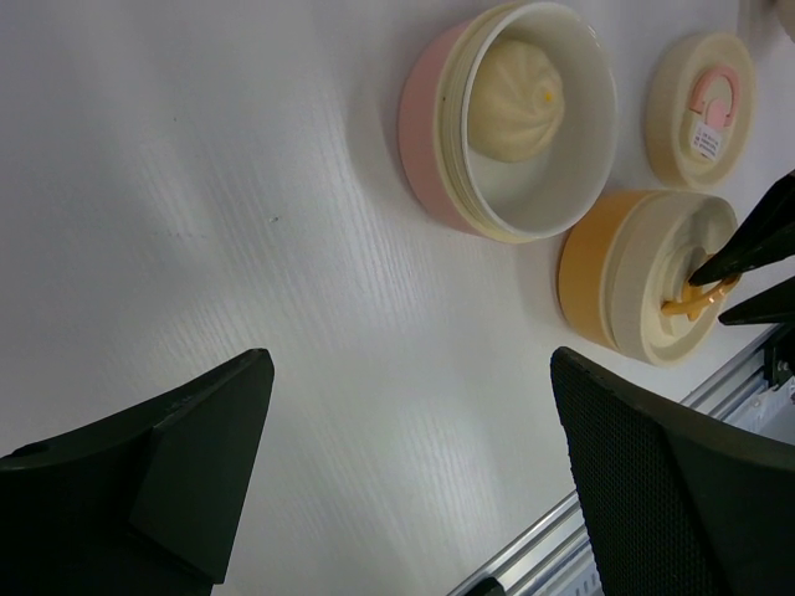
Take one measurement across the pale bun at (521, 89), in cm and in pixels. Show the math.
Physical size ≈ 5.7 cm
Edges: (498, 161), (536, 46)
Size in pixels = √((536 - 498)² + (161 - 46)²) = 121 px
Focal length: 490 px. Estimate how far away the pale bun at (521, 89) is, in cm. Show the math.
Distance = focal length · physical size / size in pixels = 490 · 5.7 / 121 = 23.1 cm
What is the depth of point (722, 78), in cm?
36.4
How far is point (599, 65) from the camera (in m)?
0.25
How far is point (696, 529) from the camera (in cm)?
7.2
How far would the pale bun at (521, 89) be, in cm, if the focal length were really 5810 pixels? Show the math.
Distance = focal length · physical size / size in pixels = 5810 · 5.7 / 121 = 273.7 cm
